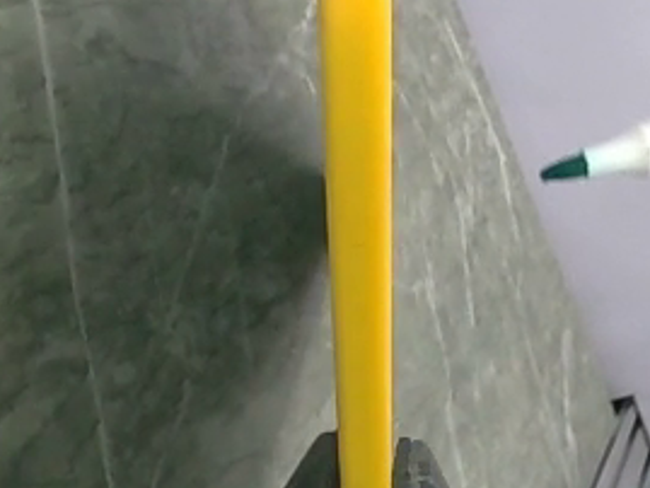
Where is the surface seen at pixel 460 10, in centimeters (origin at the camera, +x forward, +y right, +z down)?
(66.3, 9.4, -15.9)

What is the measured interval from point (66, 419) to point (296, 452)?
10.1 cm

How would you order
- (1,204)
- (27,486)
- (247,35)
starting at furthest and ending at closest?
1. (247,35)
2. (1,204)
3. (27,486)

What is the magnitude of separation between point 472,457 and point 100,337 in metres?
0.23

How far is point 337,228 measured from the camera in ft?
0.28

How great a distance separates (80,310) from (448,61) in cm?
38.9

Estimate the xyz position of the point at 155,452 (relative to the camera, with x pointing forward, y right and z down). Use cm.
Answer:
(27.6, -4.9, 6.1)

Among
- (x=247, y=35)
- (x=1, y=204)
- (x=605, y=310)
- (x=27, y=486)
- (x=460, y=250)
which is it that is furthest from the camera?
(x=605, y=310)

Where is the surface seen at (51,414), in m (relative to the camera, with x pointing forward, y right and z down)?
(0.250, -0.071, 0.045)

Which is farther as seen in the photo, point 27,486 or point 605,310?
point 605,310

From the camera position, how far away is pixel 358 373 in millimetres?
96

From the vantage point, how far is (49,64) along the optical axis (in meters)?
0.30

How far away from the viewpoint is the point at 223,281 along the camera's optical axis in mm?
332

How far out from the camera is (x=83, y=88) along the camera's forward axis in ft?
1.00

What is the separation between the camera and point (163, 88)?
13.44 inches

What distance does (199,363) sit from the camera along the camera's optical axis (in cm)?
30.6

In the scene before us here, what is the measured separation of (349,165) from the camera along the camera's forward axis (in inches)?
3.28

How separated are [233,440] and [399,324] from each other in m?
0.14

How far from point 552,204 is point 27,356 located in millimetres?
515

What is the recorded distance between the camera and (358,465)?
102 millimetres

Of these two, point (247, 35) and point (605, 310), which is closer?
point (247, 35)

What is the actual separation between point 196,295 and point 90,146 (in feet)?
0.19
